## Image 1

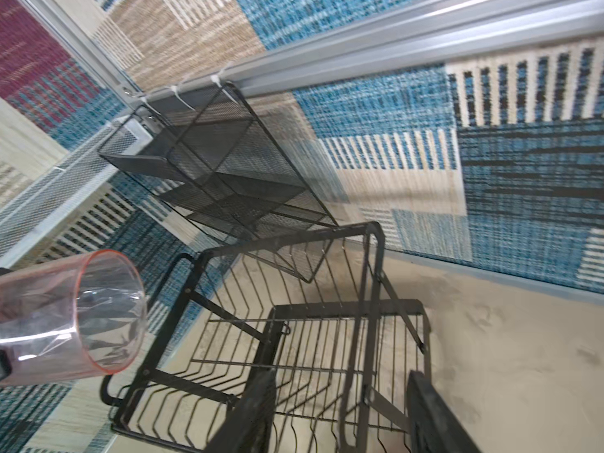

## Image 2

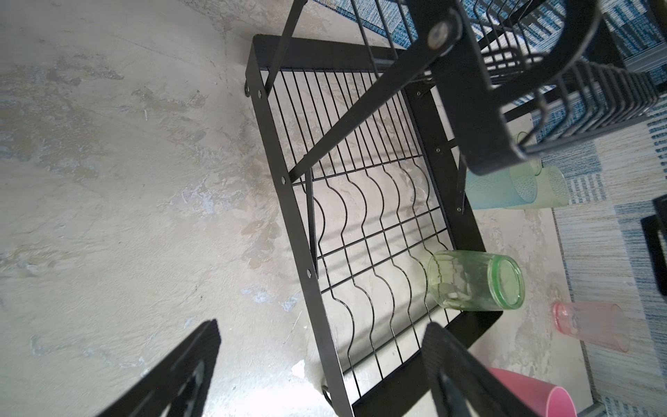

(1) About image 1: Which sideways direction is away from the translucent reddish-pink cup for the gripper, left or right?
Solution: Right
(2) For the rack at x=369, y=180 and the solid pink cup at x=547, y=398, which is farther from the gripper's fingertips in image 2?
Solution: The solid pink cup
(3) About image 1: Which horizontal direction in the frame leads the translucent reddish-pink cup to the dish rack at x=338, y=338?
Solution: Right
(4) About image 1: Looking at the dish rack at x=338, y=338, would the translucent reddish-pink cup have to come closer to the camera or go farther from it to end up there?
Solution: Farther
